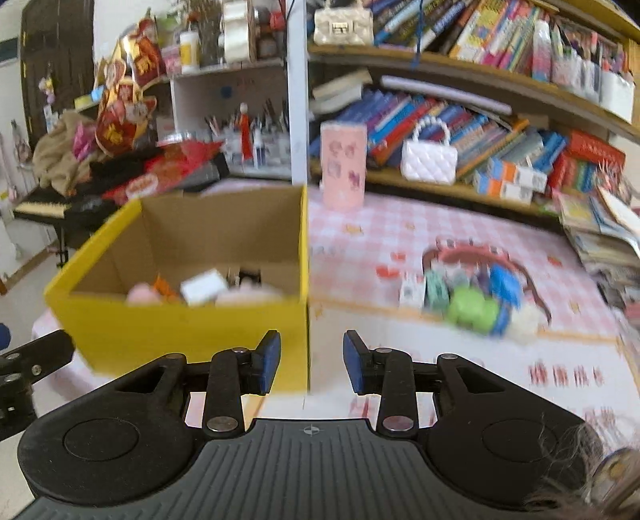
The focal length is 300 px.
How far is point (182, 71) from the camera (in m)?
0.673
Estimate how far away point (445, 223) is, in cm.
54.3
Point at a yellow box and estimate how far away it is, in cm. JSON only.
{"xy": [180, 332], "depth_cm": 20.5}
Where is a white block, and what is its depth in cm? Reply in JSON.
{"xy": [202, 286], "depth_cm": 34.5}
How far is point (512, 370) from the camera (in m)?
0.263
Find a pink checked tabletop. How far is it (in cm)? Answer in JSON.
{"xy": [400, 236], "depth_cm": 49.8}
